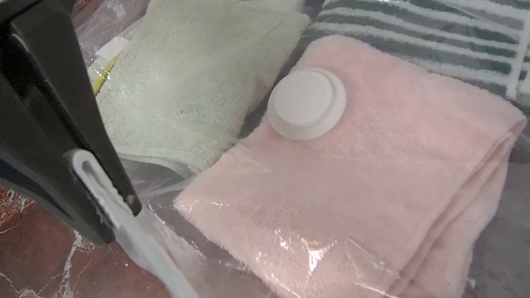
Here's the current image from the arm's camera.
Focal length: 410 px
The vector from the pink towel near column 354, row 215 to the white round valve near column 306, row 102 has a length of 7.7 centimetres.
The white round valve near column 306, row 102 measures 5.1 centimetres across.
